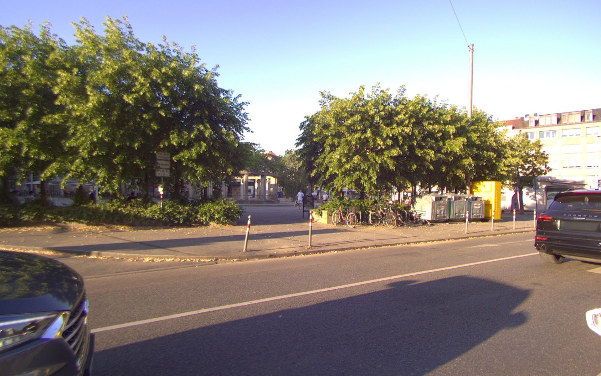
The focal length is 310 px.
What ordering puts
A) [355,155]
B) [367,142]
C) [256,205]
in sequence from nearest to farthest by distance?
[355,155] → [367,142] → [256,205]

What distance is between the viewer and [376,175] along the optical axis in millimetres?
16213

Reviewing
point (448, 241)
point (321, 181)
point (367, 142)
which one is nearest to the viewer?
point (448, 241)

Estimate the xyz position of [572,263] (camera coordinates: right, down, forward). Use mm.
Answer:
(5994, 1556, 6837)

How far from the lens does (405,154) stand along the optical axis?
56.9 feet

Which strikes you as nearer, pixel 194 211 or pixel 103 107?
pixel 103 107

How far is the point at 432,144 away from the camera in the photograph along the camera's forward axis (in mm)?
17239

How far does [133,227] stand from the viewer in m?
12.0

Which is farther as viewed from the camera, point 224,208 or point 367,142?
point 367,142

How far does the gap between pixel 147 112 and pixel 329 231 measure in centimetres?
833

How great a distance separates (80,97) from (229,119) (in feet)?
19.5

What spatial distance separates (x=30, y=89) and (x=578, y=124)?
8487 cm

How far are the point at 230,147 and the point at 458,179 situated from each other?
1411 cm

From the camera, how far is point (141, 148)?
41.8 feet

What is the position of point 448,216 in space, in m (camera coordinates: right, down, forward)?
(8.17, 1.40, 17.29)

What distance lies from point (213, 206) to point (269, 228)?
3148mm

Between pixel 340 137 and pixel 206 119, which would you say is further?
pixel 340 137

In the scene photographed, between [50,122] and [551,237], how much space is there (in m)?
15.8

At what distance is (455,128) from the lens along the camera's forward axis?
18.8m

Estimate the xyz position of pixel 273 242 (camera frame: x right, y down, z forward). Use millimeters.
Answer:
(-936, 1577, 9766)

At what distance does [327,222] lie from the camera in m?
15.1

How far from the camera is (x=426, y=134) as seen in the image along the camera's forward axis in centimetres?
1774

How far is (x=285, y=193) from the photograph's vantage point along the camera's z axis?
71982 millimetres
